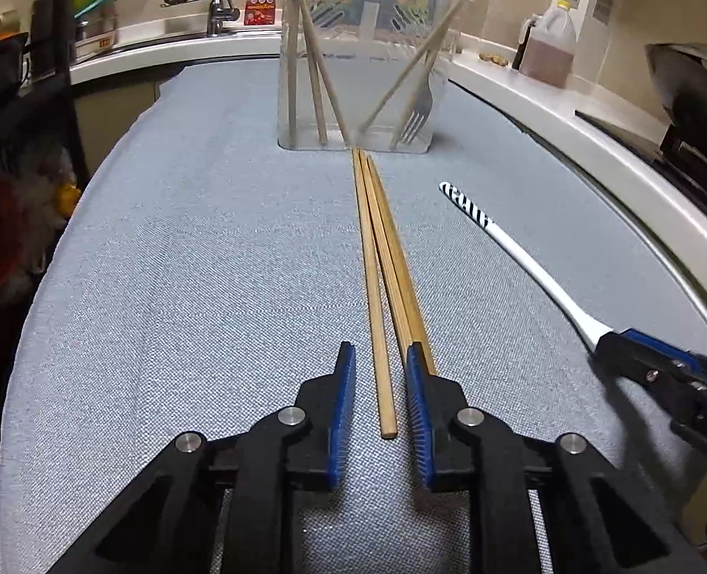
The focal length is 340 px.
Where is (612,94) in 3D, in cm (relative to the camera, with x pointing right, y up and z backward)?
(74.4, 55.4, -64.8)

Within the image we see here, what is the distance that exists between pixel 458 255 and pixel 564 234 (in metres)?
0.111

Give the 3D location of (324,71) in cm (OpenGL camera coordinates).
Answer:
(-2.7, 17.0, -23.0)

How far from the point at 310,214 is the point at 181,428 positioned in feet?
0.472

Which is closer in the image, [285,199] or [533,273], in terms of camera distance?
[533,273]

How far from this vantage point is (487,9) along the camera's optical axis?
2.093 feet

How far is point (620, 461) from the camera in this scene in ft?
0.344

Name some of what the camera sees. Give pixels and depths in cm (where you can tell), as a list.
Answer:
- long wooden chopsticks [391,262]: 17.8 cm
- clear plastic utensil tub [359,68]
- grey cloth-covered worktop [189,266]: 16.3 cm

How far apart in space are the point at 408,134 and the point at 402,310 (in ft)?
0.649

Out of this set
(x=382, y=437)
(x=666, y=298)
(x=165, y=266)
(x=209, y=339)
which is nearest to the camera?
(x=382, y=437)

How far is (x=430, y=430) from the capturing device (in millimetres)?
80

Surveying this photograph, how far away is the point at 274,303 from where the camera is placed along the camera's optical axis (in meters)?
0.155

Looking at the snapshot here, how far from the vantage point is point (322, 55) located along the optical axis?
22.0 centimetres

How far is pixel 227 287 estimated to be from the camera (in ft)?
0.519

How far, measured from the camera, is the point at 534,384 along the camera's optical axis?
0.444 ft

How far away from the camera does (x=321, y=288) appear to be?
166 mm

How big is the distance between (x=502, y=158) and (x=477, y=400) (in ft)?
0.903

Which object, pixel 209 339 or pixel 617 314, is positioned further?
pixel 617 314
